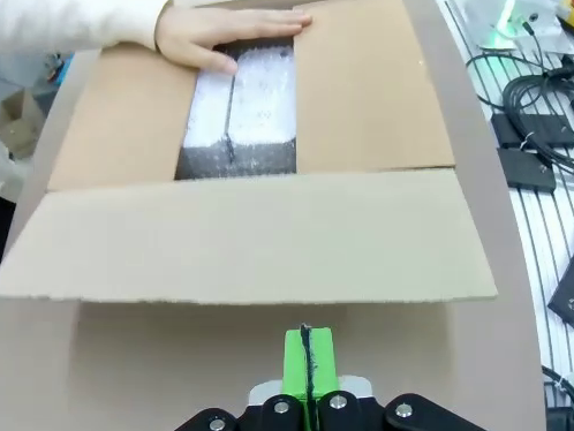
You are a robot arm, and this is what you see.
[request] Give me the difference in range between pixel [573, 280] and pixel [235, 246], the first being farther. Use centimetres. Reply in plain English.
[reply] by 22.1 cm
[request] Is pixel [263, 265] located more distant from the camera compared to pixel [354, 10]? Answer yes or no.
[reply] No.
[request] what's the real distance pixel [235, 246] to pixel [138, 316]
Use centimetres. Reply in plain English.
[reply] It's about 19.3 cm.
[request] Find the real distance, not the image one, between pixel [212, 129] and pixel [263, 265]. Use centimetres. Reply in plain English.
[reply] Estimated: 19.4 cm.
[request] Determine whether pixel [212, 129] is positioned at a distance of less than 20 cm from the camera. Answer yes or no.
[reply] No.
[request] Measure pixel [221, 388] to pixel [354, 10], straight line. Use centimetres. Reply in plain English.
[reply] About 40.1 cm, straight-line.
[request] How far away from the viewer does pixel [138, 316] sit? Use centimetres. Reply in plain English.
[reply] 38.5 cm or so.
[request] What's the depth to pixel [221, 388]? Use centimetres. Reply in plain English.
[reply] Its depth is about 34.5 cm.
